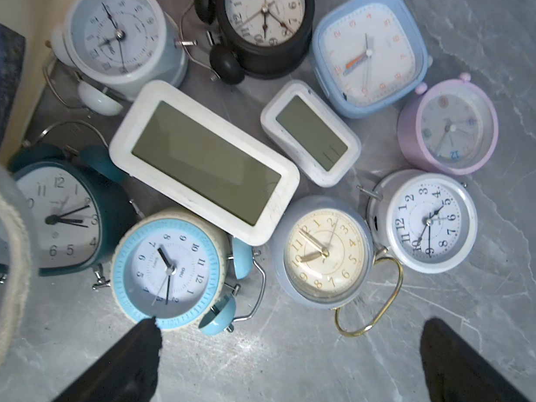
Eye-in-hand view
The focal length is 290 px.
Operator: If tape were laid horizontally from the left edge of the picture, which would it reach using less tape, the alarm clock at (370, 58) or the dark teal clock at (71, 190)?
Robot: The dark teal clock
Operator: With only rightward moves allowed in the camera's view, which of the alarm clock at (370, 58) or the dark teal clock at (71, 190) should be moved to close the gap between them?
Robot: The dark teal clock
